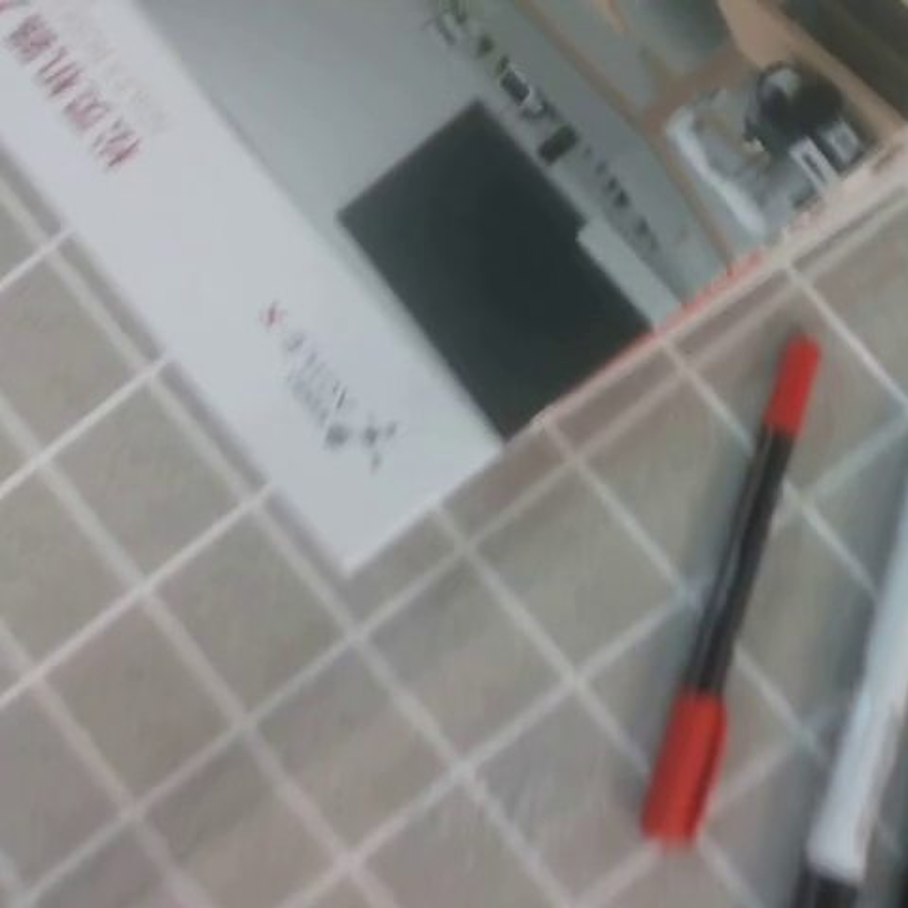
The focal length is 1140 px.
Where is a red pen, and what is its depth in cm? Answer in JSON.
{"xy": [731, 608], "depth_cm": 29.7}
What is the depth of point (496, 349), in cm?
28.9
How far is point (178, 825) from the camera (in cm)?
31.0
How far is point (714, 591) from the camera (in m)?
0.300
